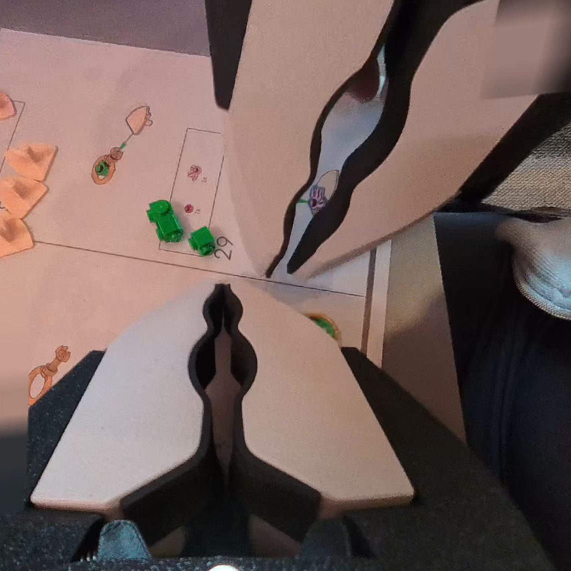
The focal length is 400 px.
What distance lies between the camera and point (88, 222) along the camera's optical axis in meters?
0.145

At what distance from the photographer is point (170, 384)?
8.2 cm

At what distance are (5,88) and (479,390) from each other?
299 millimetres

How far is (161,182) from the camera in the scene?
0.155 m

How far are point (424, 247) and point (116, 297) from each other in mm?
116

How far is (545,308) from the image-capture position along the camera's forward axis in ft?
0.791

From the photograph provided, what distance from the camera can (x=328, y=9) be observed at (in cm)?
8.4

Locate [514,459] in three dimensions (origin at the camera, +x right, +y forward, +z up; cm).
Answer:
(12.2, 24.0, -9.8)

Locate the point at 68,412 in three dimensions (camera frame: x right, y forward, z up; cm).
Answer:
(-4.3, 7.2, -2.5)

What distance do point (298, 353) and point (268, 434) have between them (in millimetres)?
25

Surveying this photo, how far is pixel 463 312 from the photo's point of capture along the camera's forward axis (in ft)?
0.947

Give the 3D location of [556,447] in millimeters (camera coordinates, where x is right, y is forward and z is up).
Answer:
(133, 225, -84)

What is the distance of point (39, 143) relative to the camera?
152 millimetres

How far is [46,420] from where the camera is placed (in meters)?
0.070

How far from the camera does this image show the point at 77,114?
159 millimetres
